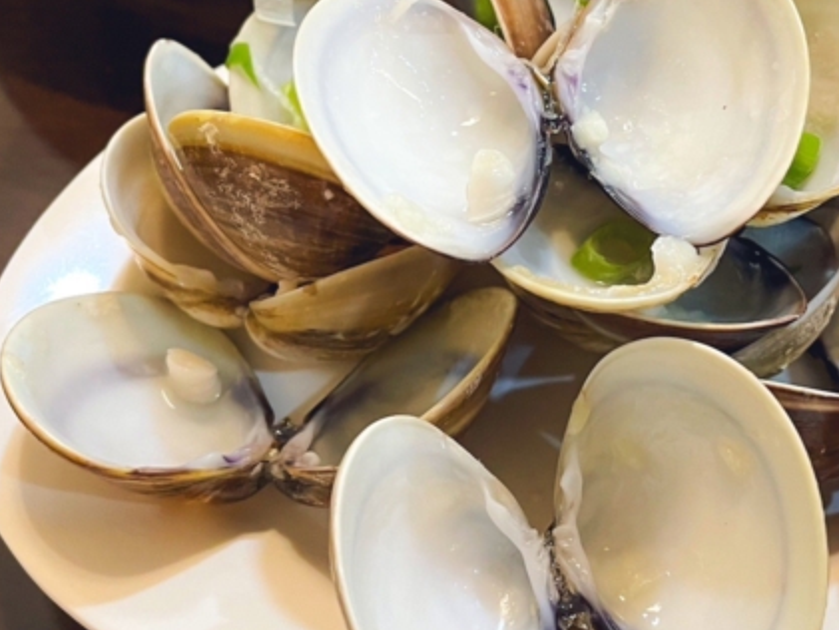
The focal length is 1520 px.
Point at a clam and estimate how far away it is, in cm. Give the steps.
Position in the image: (216, 397)
Edges: (8, 401), (491, 385)
Size in pixels = √((491 - 8)² + (401 - 385)²) = 483 px
Actual size ≈ 8.1 cm
Distance = focal length · actual size / size in pixels = 1520 · 8.1 / 483 = 25.5 cm
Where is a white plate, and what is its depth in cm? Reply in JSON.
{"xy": [276, 549], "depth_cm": 24.7}
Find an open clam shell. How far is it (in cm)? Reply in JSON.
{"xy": [620, 565], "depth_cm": 24.1}
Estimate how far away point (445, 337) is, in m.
0.26
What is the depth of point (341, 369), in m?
0.27
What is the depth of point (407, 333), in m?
0.27
